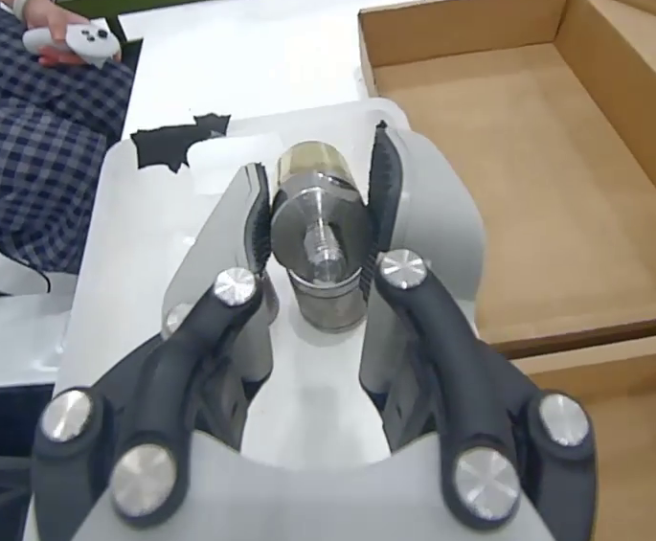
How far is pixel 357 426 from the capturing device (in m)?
0.297

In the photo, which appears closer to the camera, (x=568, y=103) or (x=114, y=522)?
(x=114, y=522)

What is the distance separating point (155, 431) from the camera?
69 millimetres

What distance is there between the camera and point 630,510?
0.844 feet

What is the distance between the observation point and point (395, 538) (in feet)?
0.200

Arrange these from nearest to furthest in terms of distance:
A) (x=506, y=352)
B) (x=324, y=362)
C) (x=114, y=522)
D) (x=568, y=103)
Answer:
(x=114, y=522), (x=506, y=352), (x=324, y=362), (x=568, y=103)

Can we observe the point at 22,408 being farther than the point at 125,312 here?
Yes

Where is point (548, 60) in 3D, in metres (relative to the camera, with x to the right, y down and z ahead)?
(0.221, -0.207, 0.422)

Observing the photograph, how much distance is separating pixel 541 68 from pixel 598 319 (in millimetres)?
294

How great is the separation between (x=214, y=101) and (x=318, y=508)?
1.486ft

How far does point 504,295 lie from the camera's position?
0.320 metres

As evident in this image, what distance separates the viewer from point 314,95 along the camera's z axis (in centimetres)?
43.9

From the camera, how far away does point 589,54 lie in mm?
384

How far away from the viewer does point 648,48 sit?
1.113 ft

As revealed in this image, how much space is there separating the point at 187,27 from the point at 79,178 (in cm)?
24.2

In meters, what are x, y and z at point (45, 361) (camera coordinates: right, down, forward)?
(-0.343, 0.109, 0.583)

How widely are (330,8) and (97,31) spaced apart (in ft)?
1.118

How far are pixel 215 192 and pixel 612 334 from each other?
26.8 cm

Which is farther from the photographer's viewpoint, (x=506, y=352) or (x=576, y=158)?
(x=576, y=158)

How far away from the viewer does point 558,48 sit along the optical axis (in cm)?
42.5

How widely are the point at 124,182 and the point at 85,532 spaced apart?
277 millimetres

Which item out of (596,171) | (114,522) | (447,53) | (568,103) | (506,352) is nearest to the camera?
(114,522)

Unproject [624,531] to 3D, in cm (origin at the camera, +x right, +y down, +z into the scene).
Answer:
(15.2, 13.5, 25.4)
